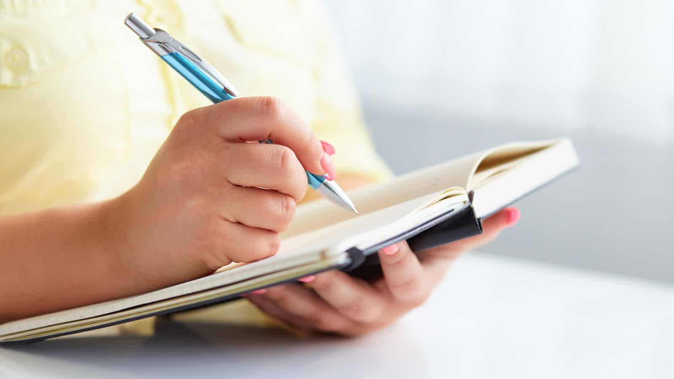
### Give me the range from the camera to the blue ballpoint pen at column 215, row 87. Report lengths in cm. Roughly is fine. Leave out the unit.
42

### What's the range from the camera to the blue pen barrel at column 215, row 93? Report lengths in cm. Roughly is fine. Leave out the unit.
42

### What is the Euclidean distance between point column 253, row 117 and the blue pen barrel at column 215, row 93? Report lengths in cm. Roughly is fine. Leave out the unit.
3

### How far away from the viewer does point column 253, row 117 sit? Report lengths in cm. Roughly is fine. Leave out the unit.
40

### How much distance separates the camera from point column 311, row 161? Report lengths in cm. Roughly is fine. Leave out the unit.
42

### Could you tell me how far apart the blue ballpoint pen at column 215, row 87 and point column 207, row 201 really are? Report lengths in cm. Roughly is fine. Leave out the unit.
5

